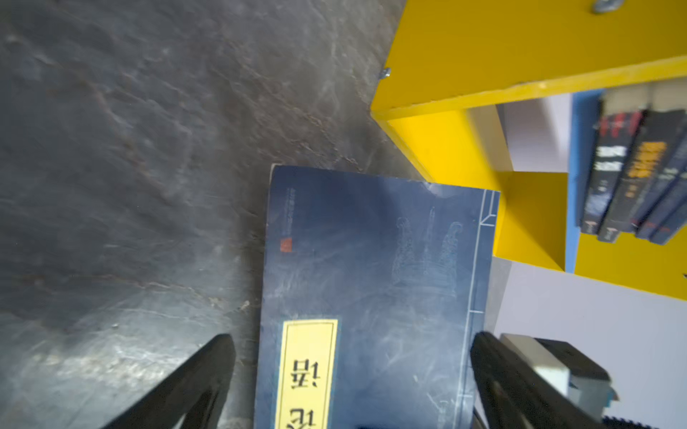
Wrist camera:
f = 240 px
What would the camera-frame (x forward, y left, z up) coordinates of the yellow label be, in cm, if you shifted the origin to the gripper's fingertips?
3.8, 2.1, -1.4
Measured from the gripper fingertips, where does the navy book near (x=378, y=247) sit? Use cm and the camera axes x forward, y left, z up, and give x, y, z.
3.9, -1.7, 3.2
